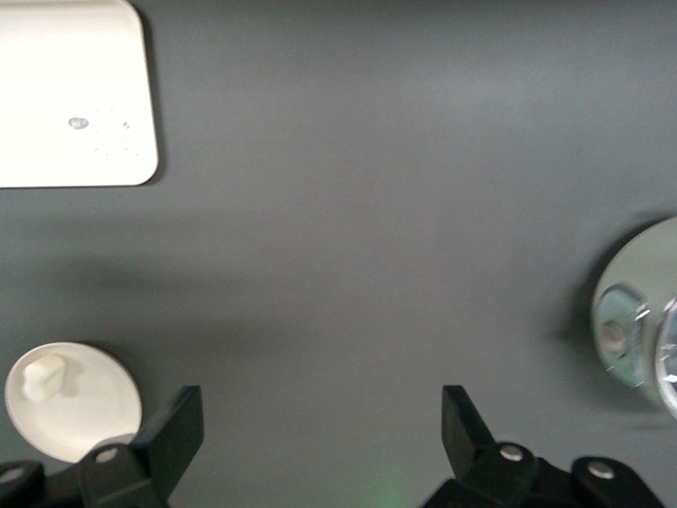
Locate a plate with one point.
(102, 418)
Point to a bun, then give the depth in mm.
(44, 379), 563 mm
